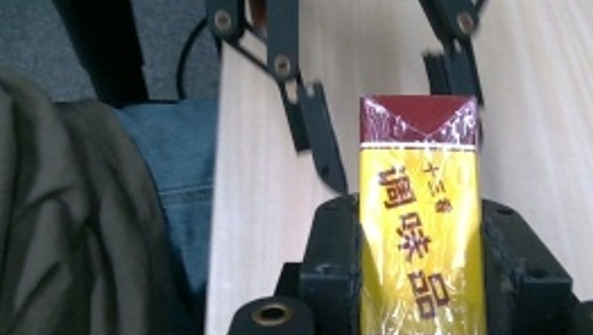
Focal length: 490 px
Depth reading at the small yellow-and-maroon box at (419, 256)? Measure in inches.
It's 3.4 in away.
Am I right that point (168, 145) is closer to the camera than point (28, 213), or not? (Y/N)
N.
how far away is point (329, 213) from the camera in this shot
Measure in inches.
Depth: 3.8 in.
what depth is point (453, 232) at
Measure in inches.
Roughly 3.4 in.
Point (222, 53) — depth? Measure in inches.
Close to 12.3 in.
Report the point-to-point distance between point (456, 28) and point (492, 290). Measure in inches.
About 4.2 in.
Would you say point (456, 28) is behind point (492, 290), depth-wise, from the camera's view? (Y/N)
Y.
